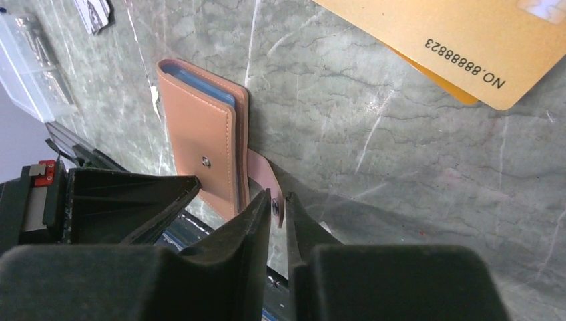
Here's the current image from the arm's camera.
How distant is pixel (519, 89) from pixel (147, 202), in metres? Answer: Looks like 0.199 m.
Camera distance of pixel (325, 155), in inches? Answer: The depth is 5.8 in.
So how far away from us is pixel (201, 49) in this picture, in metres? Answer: About 0.175 m.
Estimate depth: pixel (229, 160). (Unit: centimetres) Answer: Somewhere near 17.7 cm.
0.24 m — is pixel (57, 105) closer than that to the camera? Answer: No.
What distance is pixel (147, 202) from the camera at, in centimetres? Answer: It's roughly 19.1 cm from the lens.
